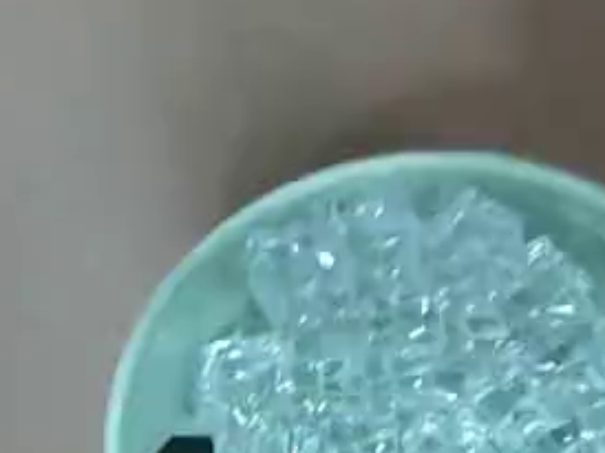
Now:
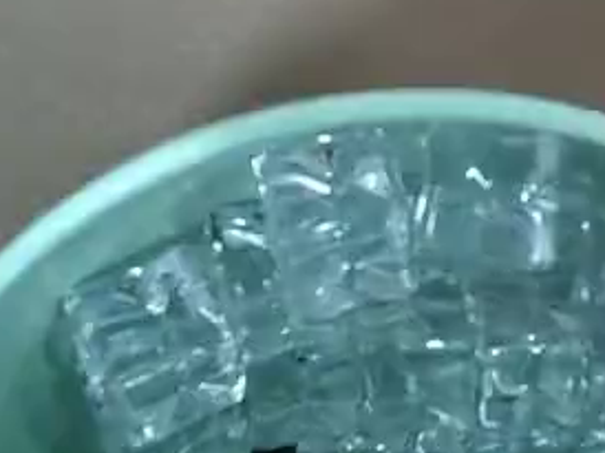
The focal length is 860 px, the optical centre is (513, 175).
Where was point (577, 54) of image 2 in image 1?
[549, 114]
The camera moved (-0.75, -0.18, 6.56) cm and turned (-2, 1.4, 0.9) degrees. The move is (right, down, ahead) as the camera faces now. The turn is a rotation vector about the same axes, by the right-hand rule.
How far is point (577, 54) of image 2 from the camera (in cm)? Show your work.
Match in image 1: (549, 114)
Lens distortion: small
With the camera's turn undone = (549, 114) rotated by (2, -1.4, -0.9) degrees = (527, 83)
Disparity in x = 527 - 577 = -50 px
Pixels from centre = 527 - 513 = 14 px
Depth = (focal length * move right - pixels from centre * move ahead) / disparity = (860 * (-0.75) - 14 * 6.56) / (-50) = (-645 - 91.84) / (-50) = -736.84 / (-50) = 14.7 cm
